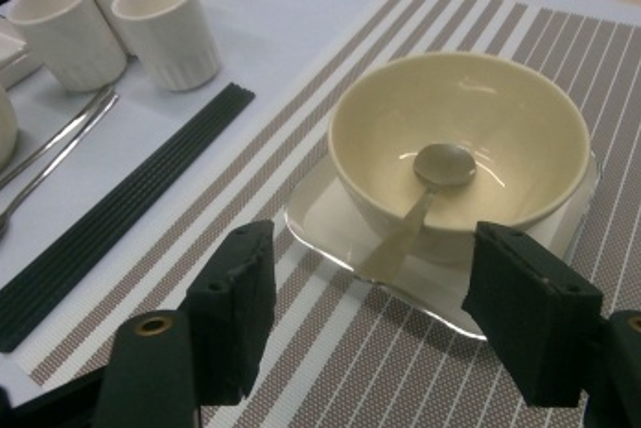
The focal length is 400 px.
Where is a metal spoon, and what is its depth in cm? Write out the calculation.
Pixel: (444, 165)
Edges: (360, 273), (459, 148)
Span in pixels = sqrt((459 - 360)^2 + (273 - 148)^2) = 159 px
Physical span ≈ 9.8 cm
Depth = focal length * physical span / span in pixels = 400 * 9.8 / 159 = 24.7 cm
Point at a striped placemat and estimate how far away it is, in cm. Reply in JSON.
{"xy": [372, 375], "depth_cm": 19.9}
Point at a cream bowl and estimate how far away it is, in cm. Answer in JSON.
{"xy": [470, 100], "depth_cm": 23.5}
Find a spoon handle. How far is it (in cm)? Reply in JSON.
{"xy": [96, 113], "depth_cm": 33.9}
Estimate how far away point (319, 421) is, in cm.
19.0
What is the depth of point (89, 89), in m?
0.352
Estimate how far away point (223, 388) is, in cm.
7.4
